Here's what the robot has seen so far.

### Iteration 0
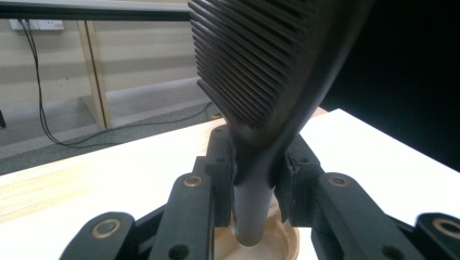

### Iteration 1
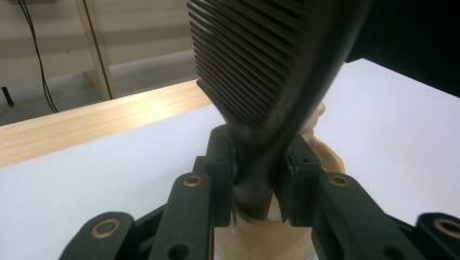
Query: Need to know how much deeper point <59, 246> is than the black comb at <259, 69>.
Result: 9.0 cm more distance.
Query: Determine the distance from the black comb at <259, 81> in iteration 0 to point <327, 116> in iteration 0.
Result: ~48.0 cm
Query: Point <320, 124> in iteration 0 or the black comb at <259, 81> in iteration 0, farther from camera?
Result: I'd go with point <320, 124> in iteration 0.
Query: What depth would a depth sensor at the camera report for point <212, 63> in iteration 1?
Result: It's roughly 8.8 cm from the lens.
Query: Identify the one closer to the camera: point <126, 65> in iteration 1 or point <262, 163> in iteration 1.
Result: The closer one is point <262, 163> in iteration 1.
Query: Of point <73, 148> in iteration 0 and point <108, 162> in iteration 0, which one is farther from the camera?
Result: Point <73, 148> in iteration 0 is the more distant one.
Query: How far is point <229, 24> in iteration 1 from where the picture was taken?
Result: Depth: 7.1 cm.
